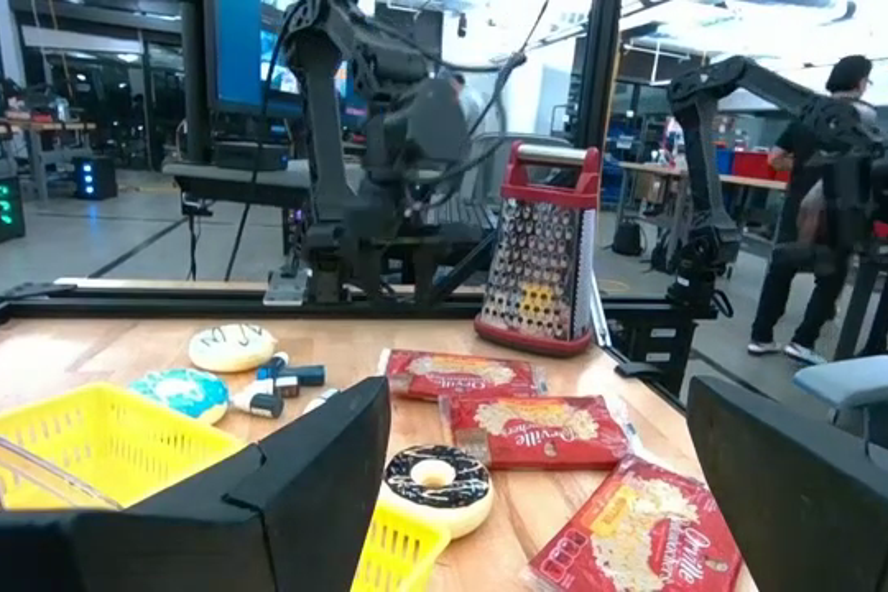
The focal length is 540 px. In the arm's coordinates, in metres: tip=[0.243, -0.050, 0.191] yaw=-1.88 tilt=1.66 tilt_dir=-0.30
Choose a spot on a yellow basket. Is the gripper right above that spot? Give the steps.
Yellow basket: pixel (111, 436)
Where the gripper would land: below the image
Offset right in the image ≈ -0.274 m
Offset up in the image ≈ 0.242 m
Image right, in the arm's axes = (cos(yaw), sin(yaw)) = (cos(-1.88), sin(-1.88)) = (-0.304, -0.953)
Image up, in the arm's axes = (-sin(yaw), cos(yaw)) = (0.953, -0.304)
Move = offset right × image right + offset up × image up = -0.274 × (-0.304, -0.953) + 0.242 × (0.953, -0.304) = (0.314, 0.188) m
New position = tip + move = (0.243, -0.050) + (0.314, 0.188) = (0.557, 0.138) m
Length of the move = √(0.314² + 0.188²) = 0.366 m
Lined up (within 0.02 m)? 0.366 ≥ 0.02, so no
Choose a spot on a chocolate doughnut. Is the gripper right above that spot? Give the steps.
Chocolate doughnut: pixel (436, 477)
Where the gripper would land: below the image
Offset right in the image ≈ -0.035 m
Offset up in the image ≈ 0.221 m
Image right, in the arm's axes = (cos(yaw), sin(yaw)) = (cos(-1.88), sin(-1.88)) = (-0.304, -0.953)
Image up, in the arm's axes = (-sin(yaw), cos(yaw)) = (0.953, -0.304)
Move = offset right × image right + offset up × image up = -0.035 × (-0.304, -0.953) + 0.221 × (0.953, -0.304) = (0.221, -0.034) m
New position = tip + move = (0.243, -0.050) + (0.221, -0.034) = (0.464, -0.084) m
Length of the move = √(0.221² + (-0.034)²) = 0.224 m
Lined up (within 0.02 m)? 0.224 ≥ 0.02, so no
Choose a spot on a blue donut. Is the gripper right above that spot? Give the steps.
Blue donut: pixel (186, 388)
Where the gripper would land: below the image
Offset right in the image ≈ -0.257 m
Offset up in the image ≈ 0.313 m
Image right, in the arm's axes = (cos(yaw), sin(yaw)) = (cos(-1.88), sin(-1.88)) = (-0.304, -0.953)
Image up, in the arm's axes = (-sin(yaw), cos(yaw)) = (0.953, -0.304)
Move = offset right × image right + offset up × image up = -0.257 × (-0.304, -0.953) + 0.313 × (0.953, -0.304) = (0.376, 0.150) m
New position = tip + move = (0.243, -0.050) + (0.376, 0.150) = (0.619, 0.100) m
Length of the move = √(0.376² + 0.150²) = 0.405 m
Lined up (within 0.02 m)? 0.405 ≥ 0.02, so no
